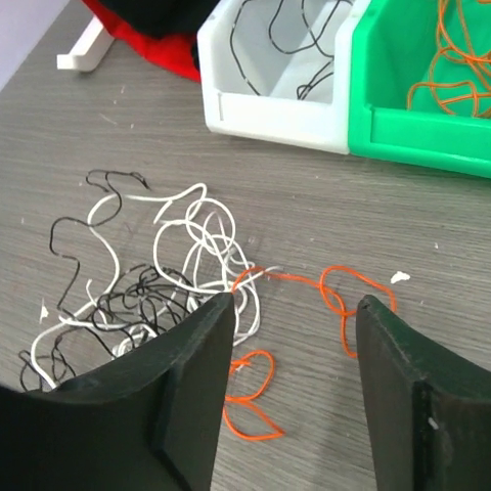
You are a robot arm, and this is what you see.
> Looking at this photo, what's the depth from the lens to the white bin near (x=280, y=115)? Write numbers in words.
twenty-nine centimetres
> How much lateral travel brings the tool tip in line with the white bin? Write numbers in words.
one centimetre left
